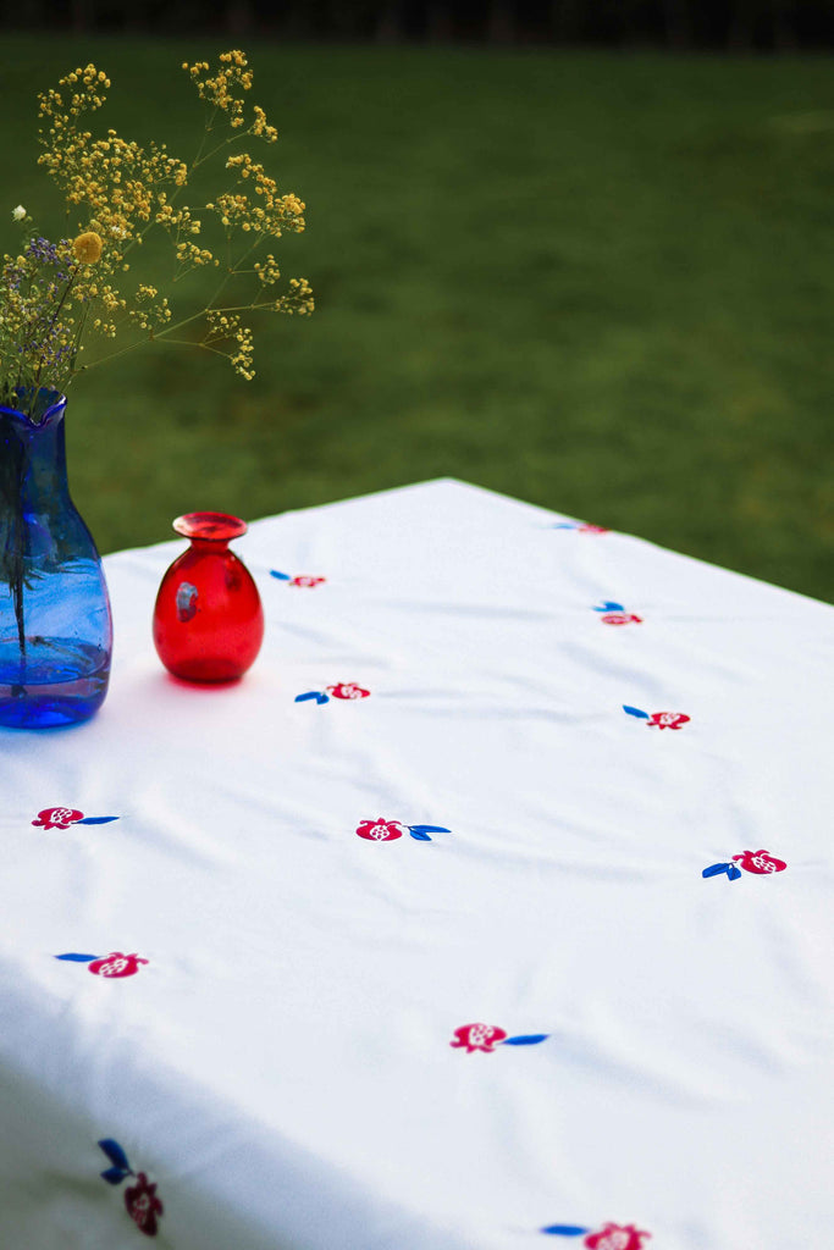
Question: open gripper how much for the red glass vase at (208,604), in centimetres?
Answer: 7.0 centimetres

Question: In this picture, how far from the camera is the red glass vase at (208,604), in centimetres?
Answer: 142.6 centimetres

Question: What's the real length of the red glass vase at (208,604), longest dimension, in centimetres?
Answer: 11.3 centimetres

